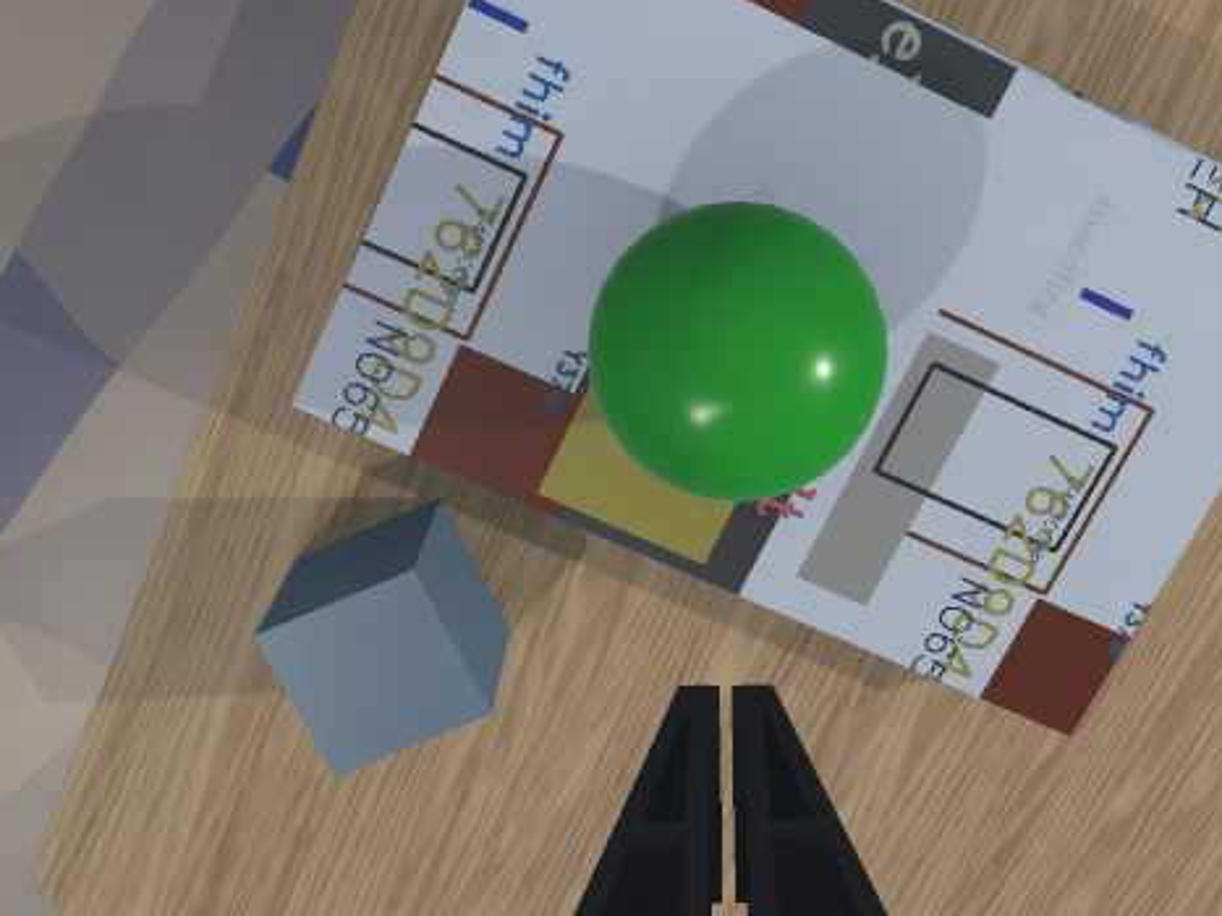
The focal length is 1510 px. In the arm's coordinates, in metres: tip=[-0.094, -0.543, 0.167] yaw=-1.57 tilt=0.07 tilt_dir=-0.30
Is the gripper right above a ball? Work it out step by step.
Ball: pixel (736, 352)
Where the gripper would land: (702, 292)
Offset right in the image ≈ 0.006 m
Offset up in the image ≈ -0.010 m
Image right, in the arm's axes = (cos(yaw), sin(yaw)) = (cos(-1.57), sin(-1.57)) = (0.001, -1.000)
Image up, in the arm's axes = (-sin(yaw), cos(yaw)) = (1.000, 0.001)
Move = offset right × image right + offset up × image up = 0.006 × (0.001, -1.000) + (-0.010) × (1.000, 0.001) = (-0.010, -0.006) m
Goal = tip + move = (-0.094, -0.543) + (-0.010, -0.006) = (-0.104, -0.549) m
Length of the move = √((-0.010)² + (-0.006)²) = 0.012 m
Lined up (within 0.02 m)? 0.012 < 0.02, so yes
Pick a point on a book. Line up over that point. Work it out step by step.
Book: pixel (969, 215)
Where the gripper would land: (702, 292)
Offset right in the image ≈ 0.060 m
Offset up in the image ≈ 0.001 m
Image right, in the arm's axes = (cos(yaw), sin(yaw)) = (cos(-1.57), sin(-1.57)) = (0.001, -1.000)
Image up, in the arm's axes = (-sin(yaw), cos(yaw)) = (1.000, 0.001)
Move = offset right × image right + offset up × image up = 0.060 × (0.001, -1.000) + 0.001 × (1.000, 0.001) = (0.001, -0.060) m
Goal = tip + move = (-0.094, -0.543) + (0.001, -0.060) = (-0.093, -0.603) m
Length of the move = √(0.001² + (-0.060)²) = 0.060 m
Lined up to begin with (within 0.02 m)? 0.060 ≥ 0.02, so no
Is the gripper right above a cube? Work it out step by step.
Cube: pixel (385, 637)
Where the gripper would land: (702, 292)
Offset right in the image ≈ -0.073 m
Offset up in the image ≈ -0.091 m
Image right, in the arm's axes = (cos(yaw), sin(yaw)) = (cos(-1.57), sin(-1.57)) = (0.001, -1.000)
Image up, in the arm's axes = (-sin(yaw), cos(yaw)) = (1.000, 0.001)
Move = offset right × image right + offset up × image up = -0.073 × (0.001, -1.000) + (-0.091) × (1.000, 0.001) = (-0.091, 0.073) m
Goal = tip + move = (-0.094, -0.543) + (-0.091, 0.073) = (-0.185, -0.470) m
Length of the move = √((-0.091)² + 0.073²) = 0.117 m
Lined up (within 0.02 m)? 0.117 ≥ 0.02, so no
